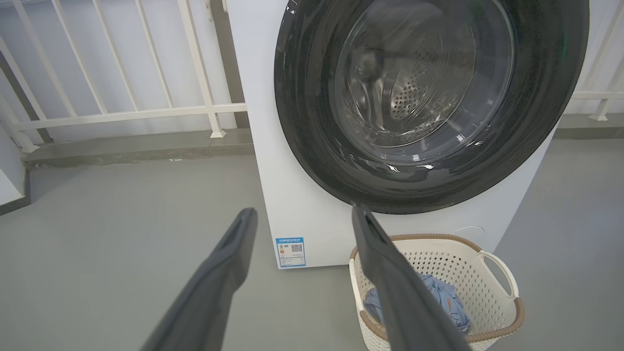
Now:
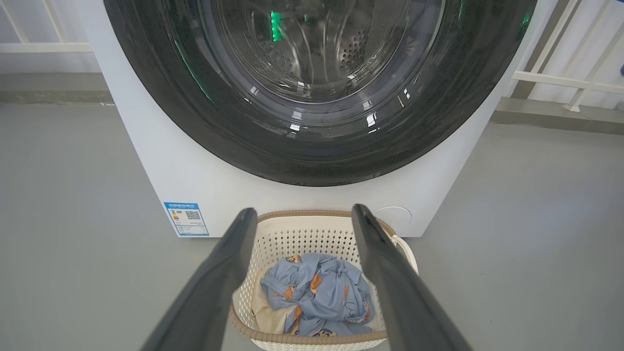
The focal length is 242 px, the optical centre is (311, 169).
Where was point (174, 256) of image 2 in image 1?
[278, 288]
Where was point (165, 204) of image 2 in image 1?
[277, 239]
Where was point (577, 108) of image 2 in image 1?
[604, 117]
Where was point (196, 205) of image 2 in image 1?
[301, 239]
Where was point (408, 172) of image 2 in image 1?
[483, 194]
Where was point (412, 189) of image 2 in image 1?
[486, 209]
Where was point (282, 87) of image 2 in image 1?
[378, 136]
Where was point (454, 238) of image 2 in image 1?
[524, 251]
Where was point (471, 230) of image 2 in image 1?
[538, 243]
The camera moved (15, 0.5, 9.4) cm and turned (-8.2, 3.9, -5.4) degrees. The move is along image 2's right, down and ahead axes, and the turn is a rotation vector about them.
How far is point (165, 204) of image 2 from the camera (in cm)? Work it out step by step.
Same point in image 1: (277, 239)
Lens distortion: small
Without the rotation = (277, 239) rotated by (8.2, -3.9, 5.4) degrees = (257, 199)
Parallax in x = 257 - 165 = 92 px
Pixels from centre = 257 - 311 = -54 px
Depth = (focal length * move right - pixels from centre * move ahead) / parallax = (242 * 15 - (-54) * 9.4) / 92 = (3630 - (-507.6)) / 92 = 4137.6 / 92 = 45.0 cm
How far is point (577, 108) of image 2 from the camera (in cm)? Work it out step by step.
Same point in image 1: (604, 117)
Lens distortion: too large to triangulate
Depth ~ 114.1 cm
